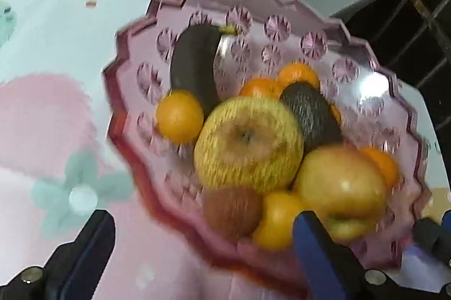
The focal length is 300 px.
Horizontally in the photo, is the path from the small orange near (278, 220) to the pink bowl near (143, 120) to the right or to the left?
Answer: left
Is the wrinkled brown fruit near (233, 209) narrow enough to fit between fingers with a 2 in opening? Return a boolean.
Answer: true
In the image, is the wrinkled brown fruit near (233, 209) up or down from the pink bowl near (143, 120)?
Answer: down
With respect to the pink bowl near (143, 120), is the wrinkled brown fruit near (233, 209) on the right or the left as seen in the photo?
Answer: right
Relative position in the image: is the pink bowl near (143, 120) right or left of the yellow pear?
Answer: left
